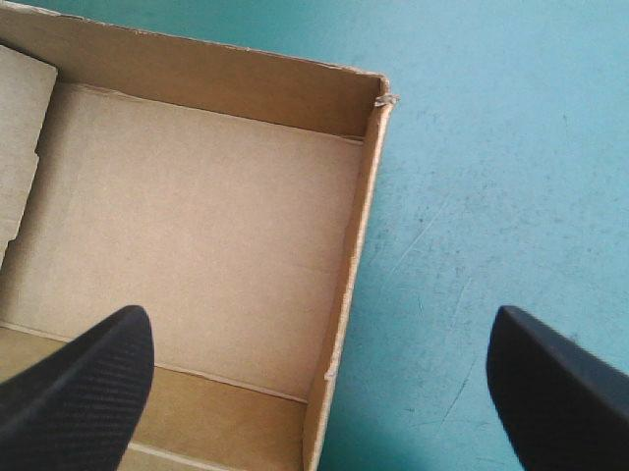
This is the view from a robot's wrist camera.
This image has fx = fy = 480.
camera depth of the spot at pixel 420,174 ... 0.33 meters.
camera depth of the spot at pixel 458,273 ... 0.32 meters.
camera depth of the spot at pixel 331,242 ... 0.32 meters.
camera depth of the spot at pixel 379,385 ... 0.31 meters.
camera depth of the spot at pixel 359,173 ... 0.33 meters.
